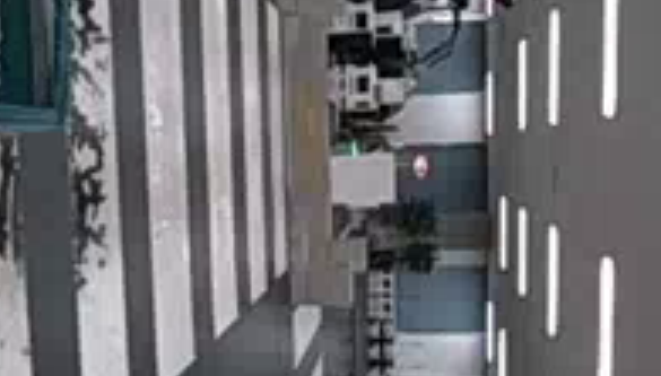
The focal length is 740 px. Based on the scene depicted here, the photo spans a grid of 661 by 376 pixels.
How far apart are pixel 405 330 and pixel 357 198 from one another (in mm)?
6092

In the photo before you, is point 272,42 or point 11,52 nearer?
point 11,52

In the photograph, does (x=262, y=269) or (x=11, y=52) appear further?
(x=262, y=269)

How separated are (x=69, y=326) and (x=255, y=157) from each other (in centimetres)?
302.1

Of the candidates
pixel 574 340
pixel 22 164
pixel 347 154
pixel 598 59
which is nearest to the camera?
pixel 22 164

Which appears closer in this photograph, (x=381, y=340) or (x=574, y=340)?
(x=574, y=340)

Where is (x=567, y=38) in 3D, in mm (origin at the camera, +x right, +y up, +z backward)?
(2357, 1493, -7829)

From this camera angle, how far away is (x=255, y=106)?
5.287 metres

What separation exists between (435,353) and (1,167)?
13.040 m

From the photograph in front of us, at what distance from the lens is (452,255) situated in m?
14.283

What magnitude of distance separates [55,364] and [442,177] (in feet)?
40.532

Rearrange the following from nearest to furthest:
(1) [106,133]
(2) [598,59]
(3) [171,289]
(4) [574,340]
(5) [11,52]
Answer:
(5) [11,52] < (1) [106,133] < (3) [171,289] < (2) [598,59] < (4) [574,340]

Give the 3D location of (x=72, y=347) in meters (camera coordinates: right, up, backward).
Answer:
(-0.854, -0.529, -2.335)

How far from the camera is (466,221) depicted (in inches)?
559.57

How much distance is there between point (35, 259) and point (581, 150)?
6077 mm

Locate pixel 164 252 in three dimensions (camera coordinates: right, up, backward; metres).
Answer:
(-0.758, -0.293, -3.280)

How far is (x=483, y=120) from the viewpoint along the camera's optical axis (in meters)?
14.059

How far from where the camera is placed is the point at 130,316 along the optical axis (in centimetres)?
285.8

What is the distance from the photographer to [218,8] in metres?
4.344

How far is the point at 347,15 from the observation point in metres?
9.042

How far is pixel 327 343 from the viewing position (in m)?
9.245

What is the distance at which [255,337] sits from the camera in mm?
5134

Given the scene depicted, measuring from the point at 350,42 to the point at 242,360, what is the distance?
17.598 feet
